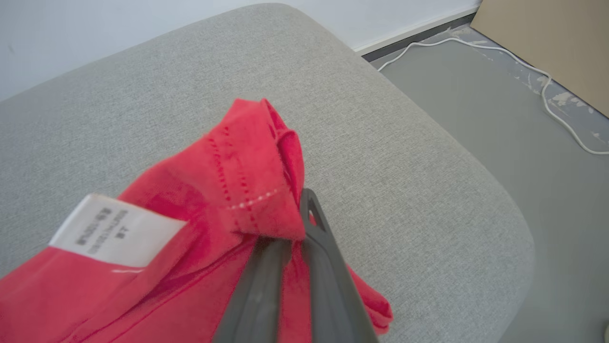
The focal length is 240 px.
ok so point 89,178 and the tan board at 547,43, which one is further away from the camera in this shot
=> The tan board at 547,43.
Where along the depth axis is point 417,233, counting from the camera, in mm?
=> 178 millimetres.
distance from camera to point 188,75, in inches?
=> 10.0 inches.
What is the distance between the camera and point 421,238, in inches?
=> 7.0 inches.
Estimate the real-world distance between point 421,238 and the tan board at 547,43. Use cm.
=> 98.4 centimetres.
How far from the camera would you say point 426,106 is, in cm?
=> 69.5 centimetres.
